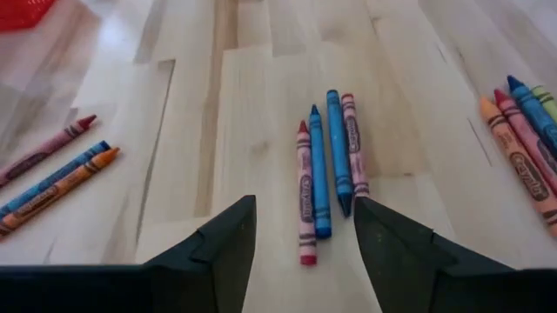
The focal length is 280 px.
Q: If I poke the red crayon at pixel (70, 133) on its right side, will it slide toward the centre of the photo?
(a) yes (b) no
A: b
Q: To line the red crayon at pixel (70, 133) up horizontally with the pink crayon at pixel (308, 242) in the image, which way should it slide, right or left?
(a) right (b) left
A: a
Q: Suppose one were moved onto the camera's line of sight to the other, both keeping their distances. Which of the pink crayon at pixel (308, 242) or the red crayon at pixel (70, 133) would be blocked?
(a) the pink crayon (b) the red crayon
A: b
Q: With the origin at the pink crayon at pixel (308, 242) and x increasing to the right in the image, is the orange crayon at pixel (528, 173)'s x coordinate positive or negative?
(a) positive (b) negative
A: a
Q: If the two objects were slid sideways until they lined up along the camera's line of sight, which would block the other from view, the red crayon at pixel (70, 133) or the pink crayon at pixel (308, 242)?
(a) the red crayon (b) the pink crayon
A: b
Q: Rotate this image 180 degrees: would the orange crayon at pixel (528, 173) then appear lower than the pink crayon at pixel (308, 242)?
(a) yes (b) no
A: a
